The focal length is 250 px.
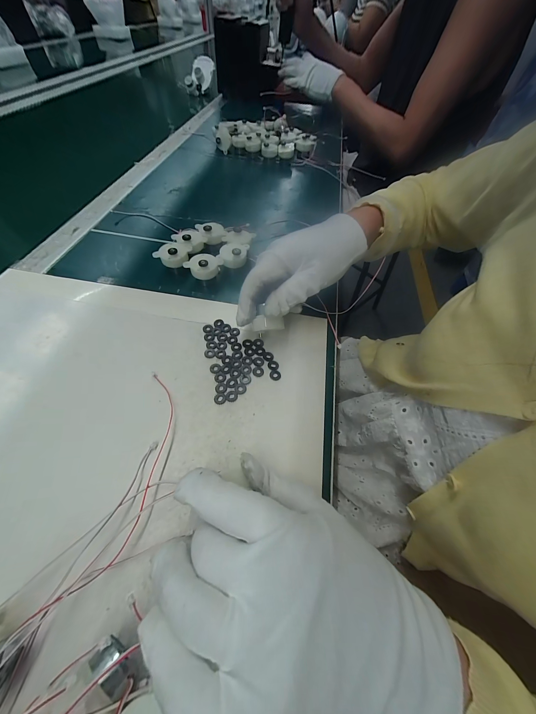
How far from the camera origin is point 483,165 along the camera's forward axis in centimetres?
24.7

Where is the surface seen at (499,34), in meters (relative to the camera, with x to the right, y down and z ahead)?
(0.449, -0.627, 0.485)

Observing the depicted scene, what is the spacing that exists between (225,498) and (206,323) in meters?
0.180

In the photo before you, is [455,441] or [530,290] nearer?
[530,290]

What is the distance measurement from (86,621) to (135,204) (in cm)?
47.2

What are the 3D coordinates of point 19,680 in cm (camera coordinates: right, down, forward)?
(-12.9, 16.8, 13.0)

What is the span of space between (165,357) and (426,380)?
25.1cm

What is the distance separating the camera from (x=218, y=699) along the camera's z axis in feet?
0.317

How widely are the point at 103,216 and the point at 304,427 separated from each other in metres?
0.407

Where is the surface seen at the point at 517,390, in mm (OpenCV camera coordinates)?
(169, 23, 169)

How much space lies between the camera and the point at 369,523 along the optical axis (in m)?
0.308

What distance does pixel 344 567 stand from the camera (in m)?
0.127

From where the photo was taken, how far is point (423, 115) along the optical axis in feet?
1.820

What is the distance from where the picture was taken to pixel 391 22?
68.7 cm

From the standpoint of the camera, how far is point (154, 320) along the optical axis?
26.9cm

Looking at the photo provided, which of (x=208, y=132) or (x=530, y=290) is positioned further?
(x=208, y=132)

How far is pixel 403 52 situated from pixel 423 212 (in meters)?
0.761

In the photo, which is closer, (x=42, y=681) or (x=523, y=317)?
(x=42, y=681)

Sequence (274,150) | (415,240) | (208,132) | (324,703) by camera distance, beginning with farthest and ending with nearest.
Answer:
(208,132) > (274,150) > (415,240) > (324,703)

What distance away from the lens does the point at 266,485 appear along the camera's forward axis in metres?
0.159

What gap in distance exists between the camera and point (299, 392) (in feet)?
0.750

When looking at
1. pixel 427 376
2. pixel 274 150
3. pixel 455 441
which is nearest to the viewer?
pixel 455 441

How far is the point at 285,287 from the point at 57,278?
0.895ft
